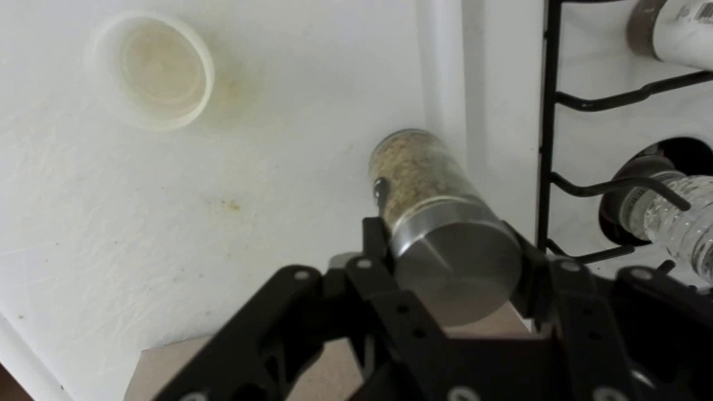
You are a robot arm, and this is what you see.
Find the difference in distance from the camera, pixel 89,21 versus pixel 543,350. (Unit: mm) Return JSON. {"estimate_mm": 74}
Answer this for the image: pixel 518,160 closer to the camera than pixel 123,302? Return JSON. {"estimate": false}
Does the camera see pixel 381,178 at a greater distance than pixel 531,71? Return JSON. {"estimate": false}
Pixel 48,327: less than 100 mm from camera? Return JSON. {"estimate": false}
